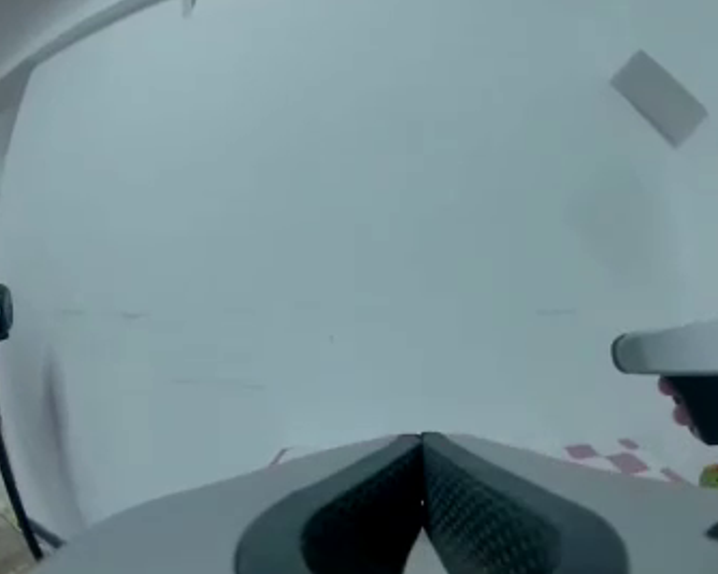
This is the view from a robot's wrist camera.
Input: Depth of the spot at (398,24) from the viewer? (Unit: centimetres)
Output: 71.1 cm.
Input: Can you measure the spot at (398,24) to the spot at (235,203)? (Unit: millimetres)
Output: 617 mm.
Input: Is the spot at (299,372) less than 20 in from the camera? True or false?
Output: False.
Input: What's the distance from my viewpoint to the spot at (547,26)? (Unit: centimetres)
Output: 63.3 cm.
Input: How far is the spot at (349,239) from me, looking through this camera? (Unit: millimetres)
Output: 694 mm.
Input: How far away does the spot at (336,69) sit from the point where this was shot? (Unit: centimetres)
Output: 73.1 cm.
